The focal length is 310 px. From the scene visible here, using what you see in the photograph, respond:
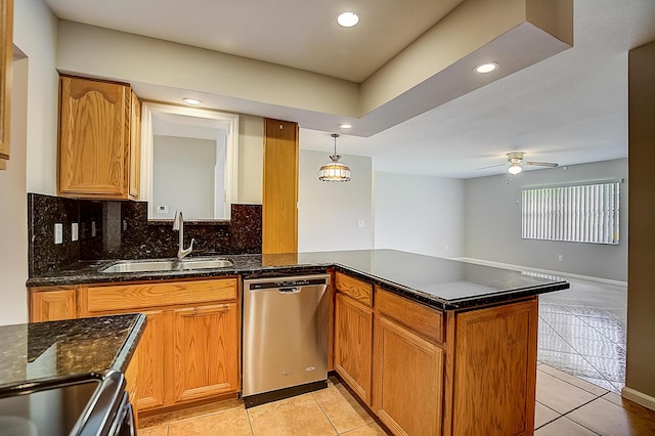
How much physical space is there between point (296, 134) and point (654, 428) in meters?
3.28

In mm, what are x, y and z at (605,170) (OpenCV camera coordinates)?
(5488, -940, 6109)

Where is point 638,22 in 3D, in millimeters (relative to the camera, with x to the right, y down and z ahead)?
(1915, -1208, 1907)

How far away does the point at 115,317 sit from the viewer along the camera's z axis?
1.16 meters

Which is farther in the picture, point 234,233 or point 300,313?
point 234,233

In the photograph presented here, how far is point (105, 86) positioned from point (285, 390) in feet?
7.95

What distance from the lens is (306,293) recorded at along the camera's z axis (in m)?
2.21

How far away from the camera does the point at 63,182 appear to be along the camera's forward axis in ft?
6.49

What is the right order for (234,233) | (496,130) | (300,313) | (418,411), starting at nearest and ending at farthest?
(418,411) → (300,313) → (234,233) → (496,130)

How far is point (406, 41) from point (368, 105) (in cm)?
63

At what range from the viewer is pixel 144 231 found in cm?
249

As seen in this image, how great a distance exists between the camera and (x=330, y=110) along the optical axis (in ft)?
8.71

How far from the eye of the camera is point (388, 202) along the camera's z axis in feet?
26.8

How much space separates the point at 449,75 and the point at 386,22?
510 mm

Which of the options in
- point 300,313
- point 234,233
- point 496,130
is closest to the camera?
point 300,313

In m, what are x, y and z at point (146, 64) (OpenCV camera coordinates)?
(-1.23, -1.04, 2.10)

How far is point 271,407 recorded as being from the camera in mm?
2084

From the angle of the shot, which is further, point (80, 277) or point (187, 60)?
point (187, 60)

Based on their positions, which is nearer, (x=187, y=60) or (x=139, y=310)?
(x=139, y=310)

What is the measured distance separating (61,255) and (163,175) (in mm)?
909

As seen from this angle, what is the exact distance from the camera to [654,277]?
208 cm

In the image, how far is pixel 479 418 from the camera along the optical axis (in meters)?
1.46

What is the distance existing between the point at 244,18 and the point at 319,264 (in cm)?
167
